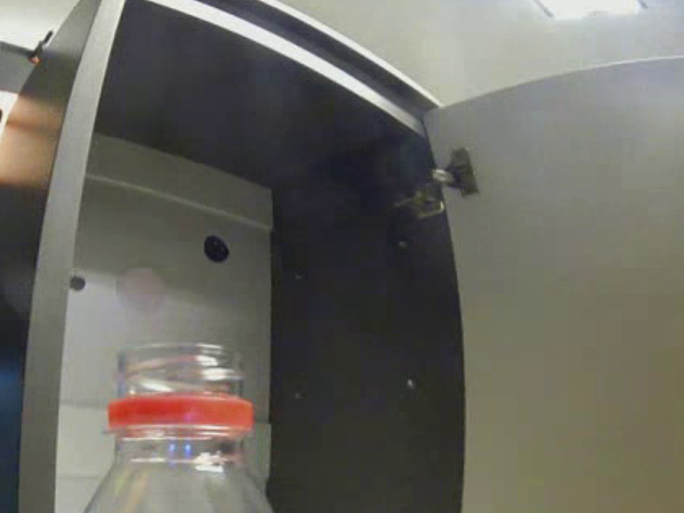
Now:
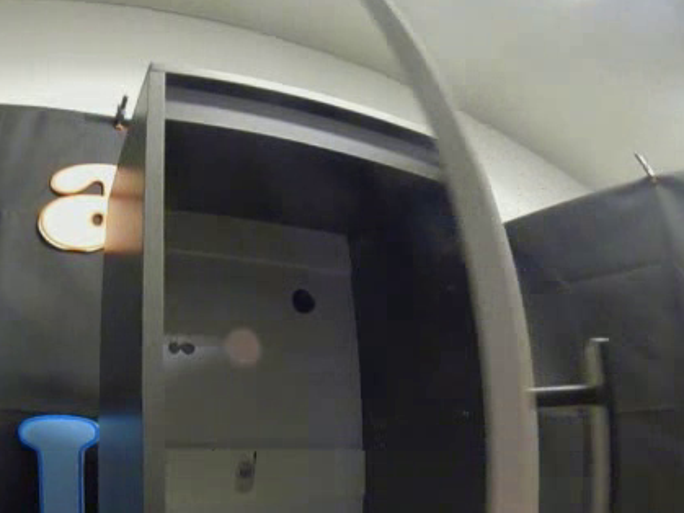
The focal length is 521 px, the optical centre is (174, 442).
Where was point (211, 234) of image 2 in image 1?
[128, 162]
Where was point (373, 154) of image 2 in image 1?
[350, 84]
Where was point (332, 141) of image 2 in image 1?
[310, 61]
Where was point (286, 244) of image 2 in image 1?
[204, 186]
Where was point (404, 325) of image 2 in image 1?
[335, 285]
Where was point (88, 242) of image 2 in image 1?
out of view
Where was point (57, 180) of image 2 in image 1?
out of view
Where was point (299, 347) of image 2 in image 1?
[208, 299]
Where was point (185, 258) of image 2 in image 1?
[97, 183]
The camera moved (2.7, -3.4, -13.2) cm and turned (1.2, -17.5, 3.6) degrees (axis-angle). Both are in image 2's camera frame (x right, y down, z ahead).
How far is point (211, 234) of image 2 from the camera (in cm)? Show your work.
In image 1: (128, 162)
Lens distortion: too large to triangulate
Depth ~ 65.2 cm
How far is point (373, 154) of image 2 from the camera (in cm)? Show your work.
In image 1: (350, 84)
Lens distortion: too large to triangulate
Depth ~ 41.1 cm
